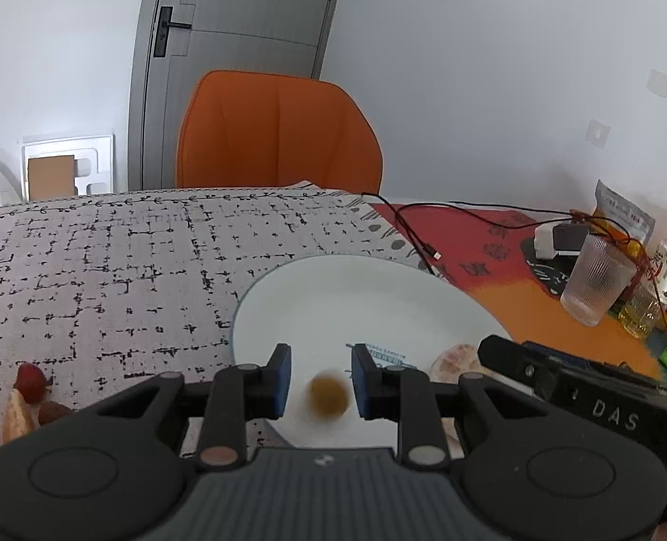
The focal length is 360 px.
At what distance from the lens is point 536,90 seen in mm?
682

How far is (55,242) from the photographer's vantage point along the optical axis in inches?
10.84

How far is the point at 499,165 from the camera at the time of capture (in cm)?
82.9

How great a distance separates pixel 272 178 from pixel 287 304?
557 millimetres

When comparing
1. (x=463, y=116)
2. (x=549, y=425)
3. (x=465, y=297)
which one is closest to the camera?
(x=549, y=425)

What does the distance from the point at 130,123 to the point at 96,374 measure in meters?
1.50

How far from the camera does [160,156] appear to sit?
4.718ft

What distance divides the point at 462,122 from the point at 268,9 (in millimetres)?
1067

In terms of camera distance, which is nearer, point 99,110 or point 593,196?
point 593,196

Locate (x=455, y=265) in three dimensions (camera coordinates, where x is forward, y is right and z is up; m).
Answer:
(0.435, 0.156, 0.007)

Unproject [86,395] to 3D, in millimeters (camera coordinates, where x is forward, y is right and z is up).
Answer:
(169, -150, -77)

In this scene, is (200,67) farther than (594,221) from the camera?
Yes

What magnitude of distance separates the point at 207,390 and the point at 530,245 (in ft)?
2.07

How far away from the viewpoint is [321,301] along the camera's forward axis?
0.27 m

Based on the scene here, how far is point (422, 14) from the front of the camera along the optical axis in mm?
941

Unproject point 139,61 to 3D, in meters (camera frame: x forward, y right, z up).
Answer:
(1.142, -0.814, 0.890)

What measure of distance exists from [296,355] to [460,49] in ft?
3.36

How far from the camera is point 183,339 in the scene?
9.02 inches

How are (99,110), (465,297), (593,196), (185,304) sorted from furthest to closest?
1. (99,110)
2. (593,196)
3. (465,297)
4. (185,304)

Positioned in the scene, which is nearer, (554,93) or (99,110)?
(554,93)

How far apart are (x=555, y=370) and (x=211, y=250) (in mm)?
299

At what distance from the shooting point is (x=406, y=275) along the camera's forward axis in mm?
303

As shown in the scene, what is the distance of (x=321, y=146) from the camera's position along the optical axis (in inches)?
30.55
